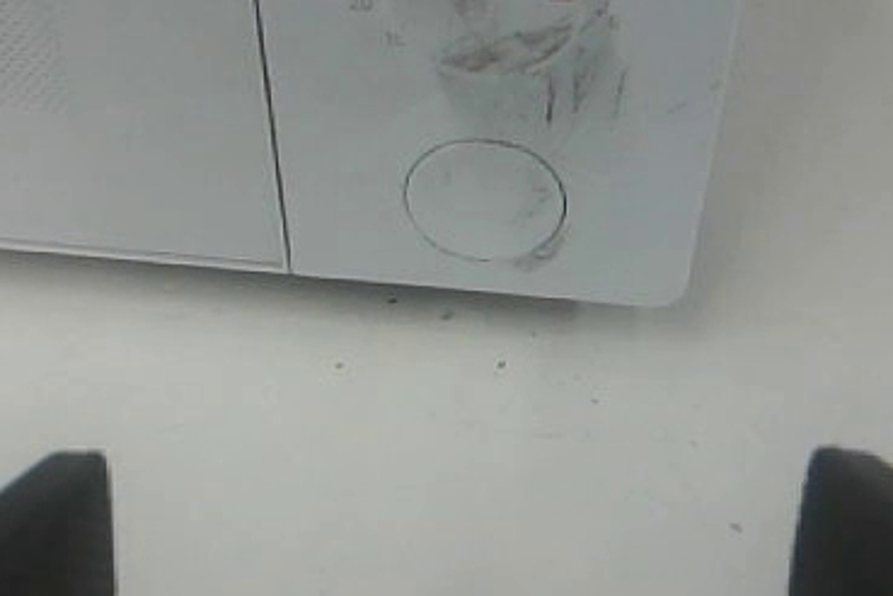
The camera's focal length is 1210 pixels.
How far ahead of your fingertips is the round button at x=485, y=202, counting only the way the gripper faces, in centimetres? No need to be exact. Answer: 15 cm from the fingertips.
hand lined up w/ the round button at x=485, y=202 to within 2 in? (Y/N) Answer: Y
